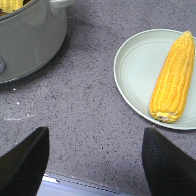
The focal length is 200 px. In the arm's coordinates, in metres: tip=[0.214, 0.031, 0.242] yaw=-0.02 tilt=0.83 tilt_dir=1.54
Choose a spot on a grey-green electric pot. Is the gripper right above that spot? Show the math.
Grey-green electric pot: pixel (20, 44)
Spot straight below the gripper: (92, 170)
Offset right in the image ~ -0.101 m
Offset up in the image ~ 0.147 m
Image right, in the arm's axes = (cos(yaw), sin(yaw)) = (cos(-0.02), sin(-0.02)) = (1.000, -0.020)
Image up, in the arm's axes = (-sin(yaw), cos(yaw)) = (0.020, 1.000)
Move = offset right * image right + offset up * image up = -0.101 * (1.000, -0.020) + 0.147 * (0.020, 1.000) = (-0.098, 0.149) m
Goal = tip + move = (0.214, 0.031) + (-0.098, 0.149) = (0.116, 0.180) m
Distance to move = sqrt((-0.098)**2 + 0.149**2) = 0.178 m
Lined up (within 0.02 m)? 0.178 >= 0.02, so no
